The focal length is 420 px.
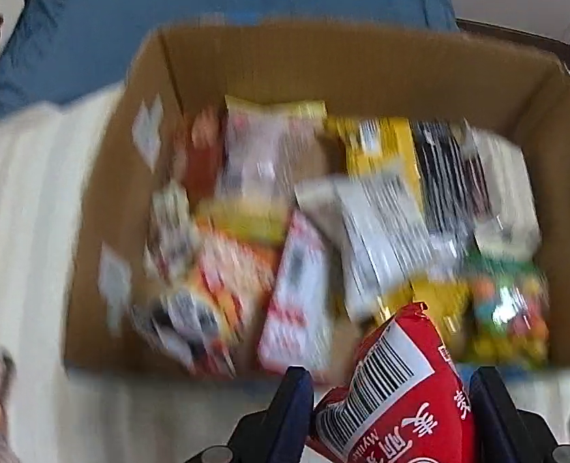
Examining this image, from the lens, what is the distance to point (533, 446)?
2.68 inches

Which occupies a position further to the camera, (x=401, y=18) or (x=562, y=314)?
(x=401, y=18)

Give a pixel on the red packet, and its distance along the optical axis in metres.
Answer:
[407,438], 0.088 metres

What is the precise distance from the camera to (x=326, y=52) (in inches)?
12.00

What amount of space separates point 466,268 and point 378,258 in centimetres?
8.0

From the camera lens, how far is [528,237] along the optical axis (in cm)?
28.8

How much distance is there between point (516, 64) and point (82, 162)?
374 mm

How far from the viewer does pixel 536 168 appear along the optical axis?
31.5 cm

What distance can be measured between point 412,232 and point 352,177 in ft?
0.203

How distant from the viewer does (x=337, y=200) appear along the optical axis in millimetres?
279

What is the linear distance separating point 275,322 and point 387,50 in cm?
21.7

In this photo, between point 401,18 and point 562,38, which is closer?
point 401,18

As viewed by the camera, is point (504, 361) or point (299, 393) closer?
point (299, 393)

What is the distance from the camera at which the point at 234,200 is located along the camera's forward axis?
0.310 meters

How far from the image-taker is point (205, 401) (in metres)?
0.286

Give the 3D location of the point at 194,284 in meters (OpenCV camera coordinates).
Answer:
(-0.062, 0.034, 0.277)

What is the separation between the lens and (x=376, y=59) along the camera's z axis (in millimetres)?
306

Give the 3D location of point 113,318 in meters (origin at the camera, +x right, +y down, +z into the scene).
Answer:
(-0.116, 0.053, 0.258)
